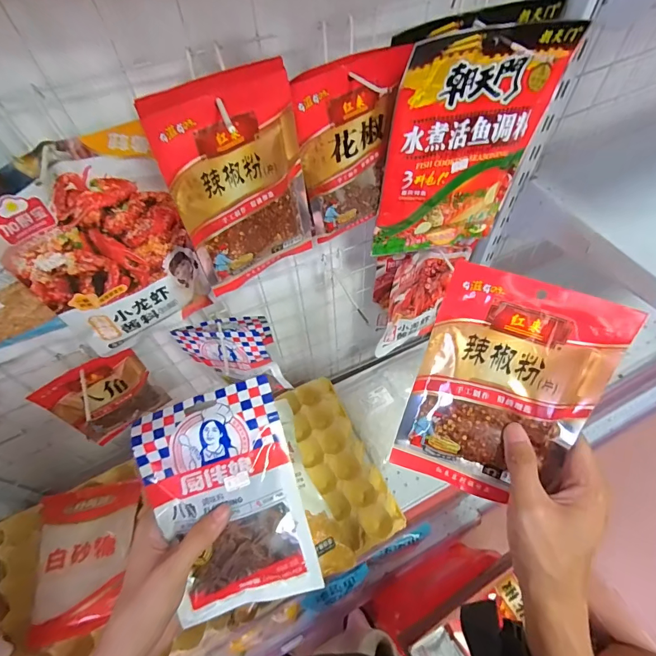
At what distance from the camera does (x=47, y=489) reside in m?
0.678

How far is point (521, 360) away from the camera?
0.304 m

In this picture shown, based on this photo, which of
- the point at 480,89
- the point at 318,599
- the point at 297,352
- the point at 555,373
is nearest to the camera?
the point at 555,373

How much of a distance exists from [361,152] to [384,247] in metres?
0.153

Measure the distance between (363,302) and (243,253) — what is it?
1.111 feet

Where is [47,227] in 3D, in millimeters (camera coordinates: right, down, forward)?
(-247, -88, 344)

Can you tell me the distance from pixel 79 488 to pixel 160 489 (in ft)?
1.300

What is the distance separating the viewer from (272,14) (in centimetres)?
32.6

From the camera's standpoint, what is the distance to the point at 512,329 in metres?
0.301

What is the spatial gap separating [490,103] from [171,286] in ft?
1.318

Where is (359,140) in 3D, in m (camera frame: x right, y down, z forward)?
(0.032, -0.190, 0.397)

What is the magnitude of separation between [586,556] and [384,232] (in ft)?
1.277

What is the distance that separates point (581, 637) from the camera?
0.873ft

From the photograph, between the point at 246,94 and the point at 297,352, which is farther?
the point at 297,352

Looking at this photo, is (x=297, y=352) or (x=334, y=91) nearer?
(x=334, y=91)

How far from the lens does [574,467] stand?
0.942 ft

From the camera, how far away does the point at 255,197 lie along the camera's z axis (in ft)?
1.224

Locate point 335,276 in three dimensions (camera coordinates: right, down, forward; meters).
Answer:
(0.012, -0.082, 0.619)

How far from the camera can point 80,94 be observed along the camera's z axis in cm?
31.9

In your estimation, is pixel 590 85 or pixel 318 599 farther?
pixel 318 599

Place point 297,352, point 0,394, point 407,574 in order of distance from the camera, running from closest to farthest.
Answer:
point 0,394 < point 297,352 < point 407,574

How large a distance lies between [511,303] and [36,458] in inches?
28.50

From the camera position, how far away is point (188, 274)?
0.472 metres
